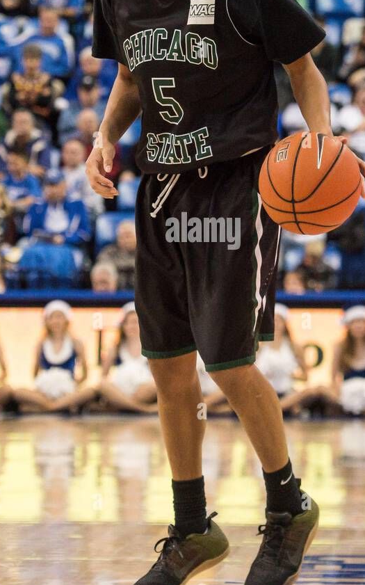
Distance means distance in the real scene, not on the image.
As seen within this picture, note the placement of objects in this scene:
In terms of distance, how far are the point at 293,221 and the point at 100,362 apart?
6.35 meters

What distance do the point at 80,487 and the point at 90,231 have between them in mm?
4502

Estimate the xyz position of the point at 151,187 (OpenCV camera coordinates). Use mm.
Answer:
(-97, -324, 4355)

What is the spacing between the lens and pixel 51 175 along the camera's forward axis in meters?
11.4

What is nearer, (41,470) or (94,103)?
(41,470)

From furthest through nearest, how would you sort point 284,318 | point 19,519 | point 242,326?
point 284,318
point 19,519
point 242,326

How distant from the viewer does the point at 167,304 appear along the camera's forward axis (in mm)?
4378

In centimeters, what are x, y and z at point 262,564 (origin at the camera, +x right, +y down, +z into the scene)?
(25, 85, 443)

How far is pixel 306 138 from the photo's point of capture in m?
4.11

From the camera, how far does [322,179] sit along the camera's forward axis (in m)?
4.09

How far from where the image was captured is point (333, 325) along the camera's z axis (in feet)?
33.5

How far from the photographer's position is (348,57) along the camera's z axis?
40.4ft

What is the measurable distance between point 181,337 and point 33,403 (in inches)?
244

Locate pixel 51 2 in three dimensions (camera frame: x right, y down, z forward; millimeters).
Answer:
(-1221, -2707, 13162)

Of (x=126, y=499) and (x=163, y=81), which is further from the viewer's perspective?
(x=126, y=499)

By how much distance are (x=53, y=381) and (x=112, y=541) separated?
4983 millimetres

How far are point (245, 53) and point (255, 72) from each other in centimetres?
8

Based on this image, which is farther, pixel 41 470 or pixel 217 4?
pixel 41 470

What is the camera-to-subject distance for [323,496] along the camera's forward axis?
6.59 meters

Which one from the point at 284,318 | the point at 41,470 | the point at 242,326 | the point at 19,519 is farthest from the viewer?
the point at 284,318

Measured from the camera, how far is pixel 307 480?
279 inches

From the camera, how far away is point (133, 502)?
6399 mm

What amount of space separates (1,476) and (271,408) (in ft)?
10.4
